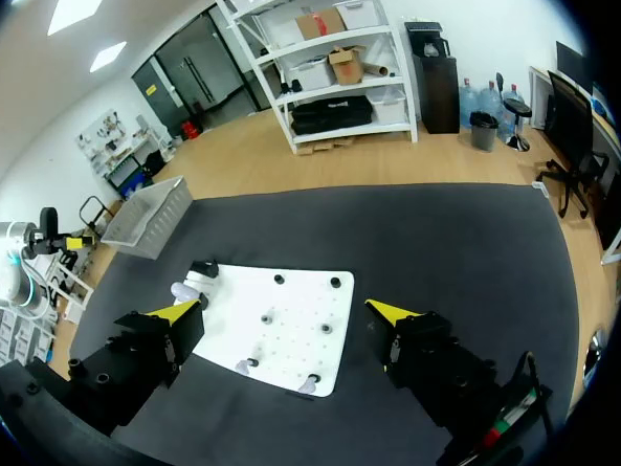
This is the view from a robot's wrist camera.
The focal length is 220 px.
Which is farther from the spot the photo was taken from, the spot at (180, 211) or the case seen at (184, 292)? Answer: the spot at (180, 211)
From where this photo was taken, how far away is the spot at (301, 40)? Roughly is fine. Answer: 1.3m
Any idea how far the spot at (194, 190) is from the case seen at (184, 292)? Roughly is fine. Answer: 2.4m
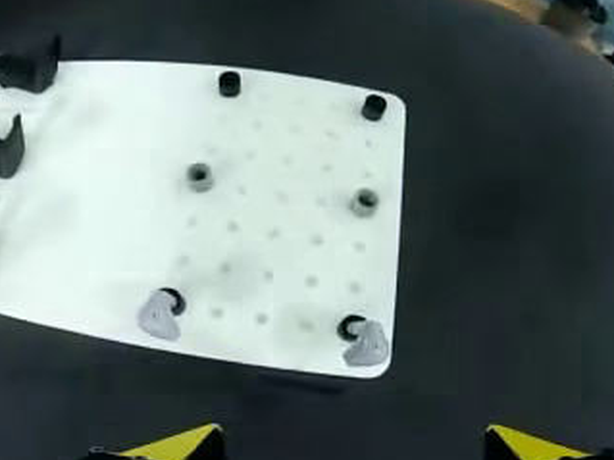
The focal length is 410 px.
Which is farther from the spot the photo was taken from, the board seen at (280, 208) or the table seen at (591, 224)? Answer: the table
Any idea how far the board seen at (280, 208) is from the table seen at (591, 224)? Roughly is fine. Answer: 0.2m
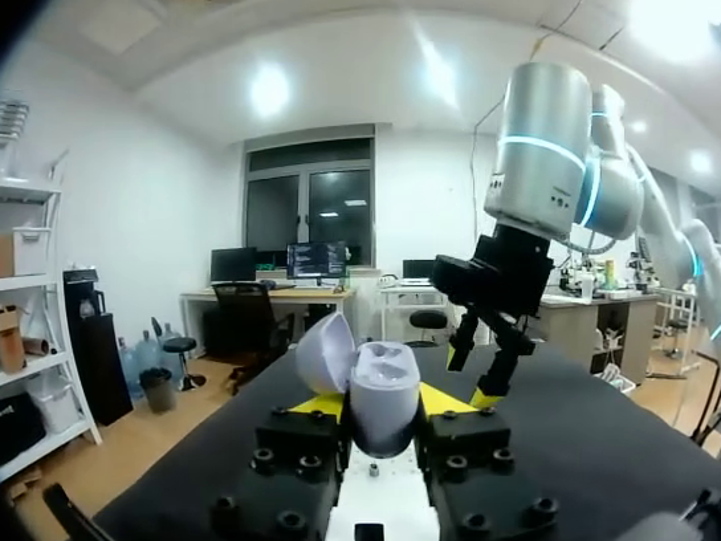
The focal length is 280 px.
Which is farther from the spot the photo was taken from, the spot at (208, 430) or the spot at (361, 154)? Answer: the spot at (361, 154)
Any idea how far the spot at (361, 154) is from the spot at (464, 102)? Roughly is fine. Answer: 1.3m
